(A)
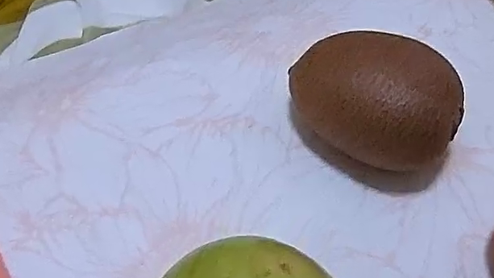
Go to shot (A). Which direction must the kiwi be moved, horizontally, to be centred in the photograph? left
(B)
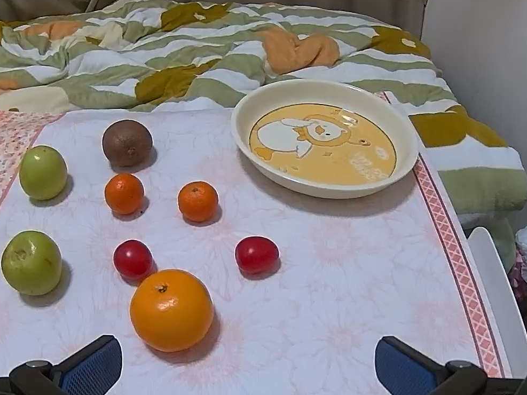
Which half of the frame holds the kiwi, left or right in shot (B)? left
